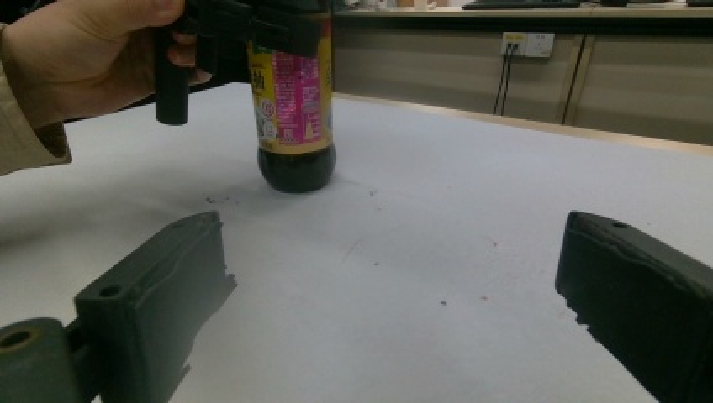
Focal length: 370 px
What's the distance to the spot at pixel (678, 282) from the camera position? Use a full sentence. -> Along the camera's viewing axis, the spot at pixel (678, 282) is 6.2 cm out.
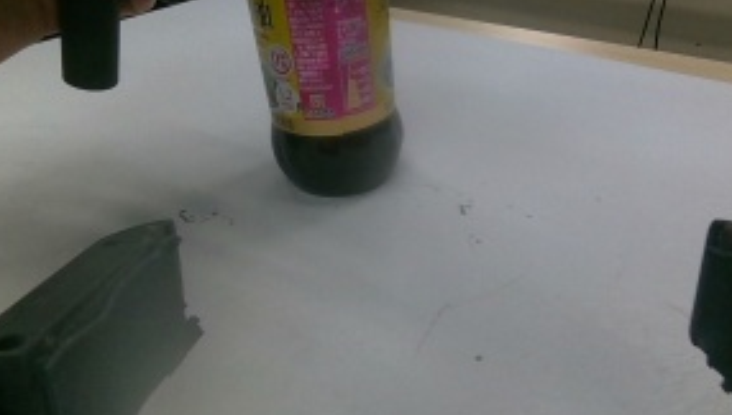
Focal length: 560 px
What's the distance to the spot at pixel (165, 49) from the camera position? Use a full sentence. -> Along the camera's viewing axis, the spot at pixel (165, 49) is 48.7 cm out.
